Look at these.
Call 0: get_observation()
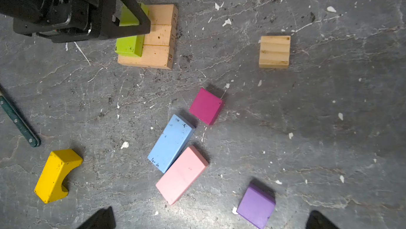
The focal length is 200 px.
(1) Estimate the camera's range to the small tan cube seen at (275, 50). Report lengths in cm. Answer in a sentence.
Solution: The small tan cube seen at (275, 50) sits 20.7 cm from the camera.
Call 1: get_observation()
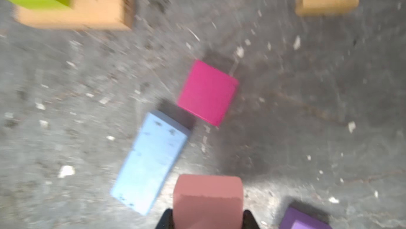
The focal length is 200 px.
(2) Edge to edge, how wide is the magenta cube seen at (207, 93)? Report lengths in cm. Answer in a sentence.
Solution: The width of the magenta cube seen at (207, 93) is 3.0 cm.
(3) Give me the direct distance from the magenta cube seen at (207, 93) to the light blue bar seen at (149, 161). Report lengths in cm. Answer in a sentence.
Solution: The real-world distance between the magenta cube seen at (207, 93) and the light blue bar seen at (149, 161) is approximately 5.6 cm.
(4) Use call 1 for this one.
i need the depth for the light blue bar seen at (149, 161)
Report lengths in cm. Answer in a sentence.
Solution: The distance from the camera to the light blue bar seen at (149, 161) is 12.9 cm.
